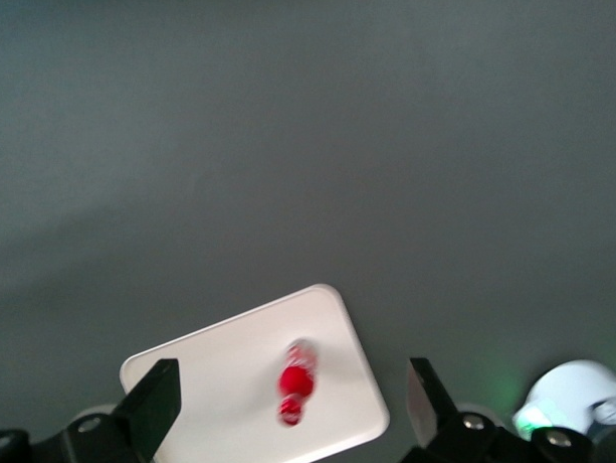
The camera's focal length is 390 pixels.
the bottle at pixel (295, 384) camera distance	51.6 cm
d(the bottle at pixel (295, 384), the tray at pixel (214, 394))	16.9 cm
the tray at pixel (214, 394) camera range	60.9 cm
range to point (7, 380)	62.4 cm
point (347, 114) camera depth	56.3 cm
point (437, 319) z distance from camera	60.7 cm
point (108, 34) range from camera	54.7 cm
